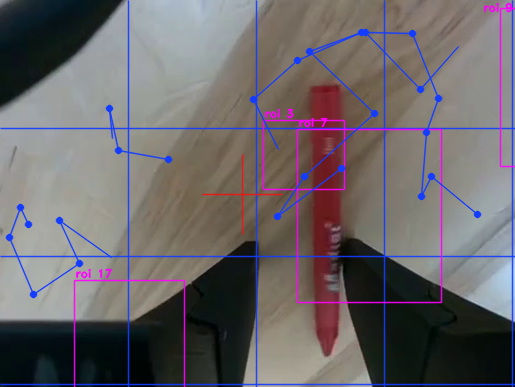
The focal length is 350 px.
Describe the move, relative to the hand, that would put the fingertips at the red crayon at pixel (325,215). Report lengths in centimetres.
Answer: 0.5 cm right, then 1.7 cm up, then 0.5 cm back
